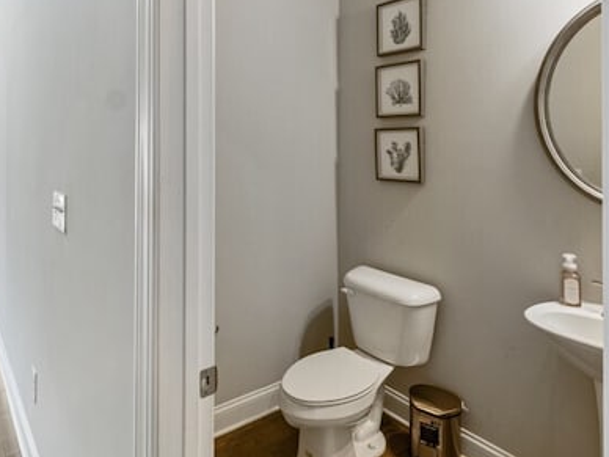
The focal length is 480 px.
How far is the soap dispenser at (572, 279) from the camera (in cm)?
171.5
